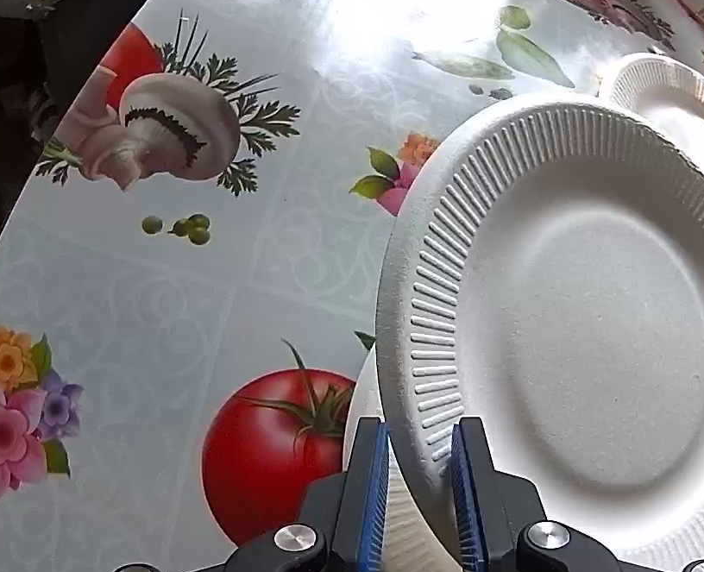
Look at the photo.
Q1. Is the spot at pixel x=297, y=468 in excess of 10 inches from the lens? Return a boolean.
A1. False

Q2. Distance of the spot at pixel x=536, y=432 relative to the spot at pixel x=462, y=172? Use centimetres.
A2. Looks like 7.7 centimetres.

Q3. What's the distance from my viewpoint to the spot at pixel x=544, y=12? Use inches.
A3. Its depth is about 11.8 inches.

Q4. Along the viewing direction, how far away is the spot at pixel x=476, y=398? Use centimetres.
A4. 13.6 centimetres, roughly.

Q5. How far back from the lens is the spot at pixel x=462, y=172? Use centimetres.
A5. Close to 14.2 centimetres.

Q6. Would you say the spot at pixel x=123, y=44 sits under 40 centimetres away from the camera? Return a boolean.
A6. True

